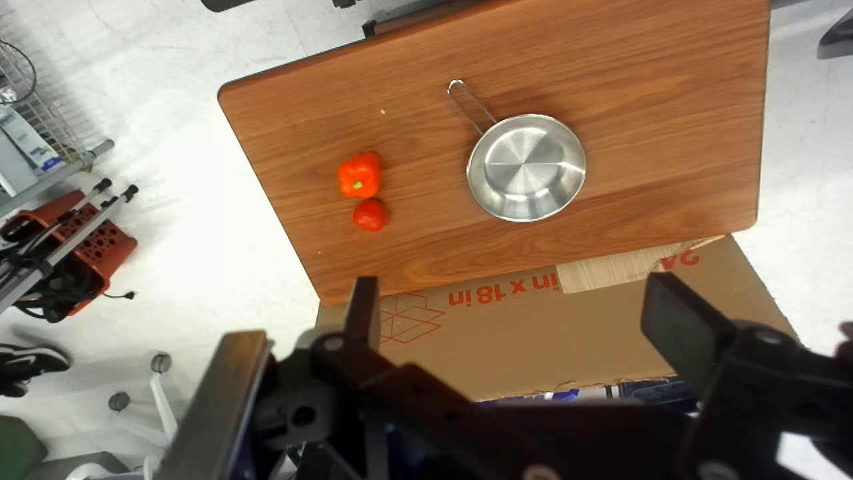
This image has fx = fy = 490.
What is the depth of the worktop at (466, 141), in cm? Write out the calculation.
Physical size ≈ 59.5 cm
Opposite edges: (258, 179), (765, 87)
Apparent size = sqrt((765 - 258)^2 + (179 - 87)^2) = 515 px
Depth = focal length * physical size / apparent size = 490 * 59.5 / 515 = 56.6 cm
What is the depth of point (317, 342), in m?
0.114
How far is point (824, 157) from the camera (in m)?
1.344
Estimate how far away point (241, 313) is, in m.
1.791
